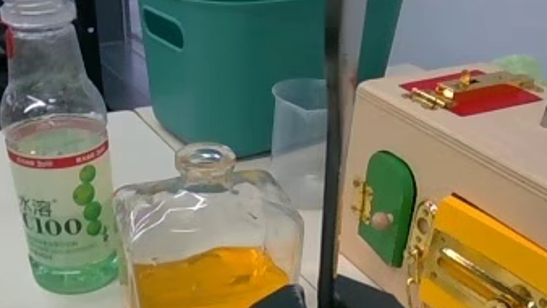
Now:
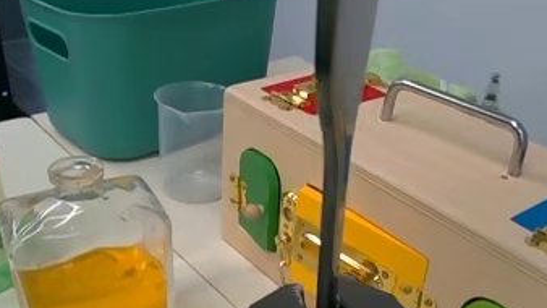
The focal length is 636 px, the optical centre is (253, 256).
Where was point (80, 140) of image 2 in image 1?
[185, 136]
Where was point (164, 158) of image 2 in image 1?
[275, 158]
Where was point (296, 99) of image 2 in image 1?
[441, 98]
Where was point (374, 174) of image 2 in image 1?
[543, 185]
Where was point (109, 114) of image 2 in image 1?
[219, 109]
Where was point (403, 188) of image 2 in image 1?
out of view
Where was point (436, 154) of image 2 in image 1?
out of view
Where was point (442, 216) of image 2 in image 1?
out of view
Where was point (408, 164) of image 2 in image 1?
out of view
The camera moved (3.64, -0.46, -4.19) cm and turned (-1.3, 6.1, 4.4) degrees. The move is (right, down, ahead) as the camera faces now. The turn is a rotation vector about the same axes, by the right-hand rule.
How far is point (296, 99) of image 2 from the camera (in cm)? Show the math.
Same point in image 1: (441, 98)
Lens distortion: small
Corrected for the turn = (441, 98) rotated by (1.3, -6.1, -4.4) degrees = (357, 75)
Disparity in x = 357 - 296 = 61 px
Pixels from centre = 357 - 253 = 104 px
Depth = (focal length * move right - pixels from centre * move ahead) / disparity = (636 * 3.64 - 104 * (-4.19)) / 61 = (2315.04 - (-435.76)) / 61 = 2750.8 / 61 = 45.1 cm
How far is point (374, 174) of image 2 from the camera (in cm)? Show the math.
Same point in image 1: (543, 185)
Lens distortion: small
Corrected for the turn = (543, 185) rotated by (1.3, -6.1, -4.4) degrees = (459, 155)
Disparity in x = 459 - 374 = 85 px
Pixels from centre = 459 - 253 = 206 px
Depth = (focal length * move right - pixels from centre * move ahead) / disparity = (636 * 3.64 - 206 * (-4.19)) / 85 = (2315.04 - (-863.14)) / 85 = 3178.18 / 85 = 37.4 cm
